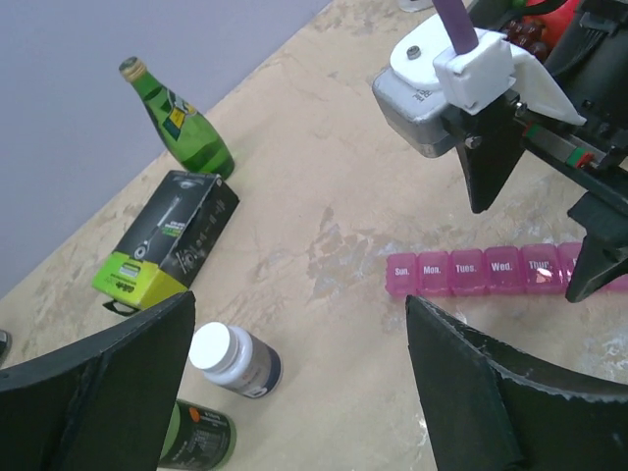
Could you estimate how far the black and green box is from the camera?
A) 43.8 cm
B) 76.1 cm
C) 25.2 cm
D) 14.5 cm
A
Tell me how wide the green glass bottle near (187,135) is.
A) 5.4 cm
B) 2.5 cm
A
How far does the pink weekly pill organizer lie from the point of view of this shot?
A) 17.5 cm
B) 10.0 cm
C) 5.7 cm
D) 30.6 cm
D
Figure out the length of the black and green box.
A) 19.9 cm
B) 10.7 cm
A
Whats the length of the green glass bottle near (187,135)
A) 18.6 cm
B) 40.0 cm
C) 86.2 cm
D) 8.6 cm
A
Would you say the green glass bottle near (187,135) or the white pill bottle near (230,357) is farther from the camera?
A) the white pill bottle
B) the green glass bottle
B
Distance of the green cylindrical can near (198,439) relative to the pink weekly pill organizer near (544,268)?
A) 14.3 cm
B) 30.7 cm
B
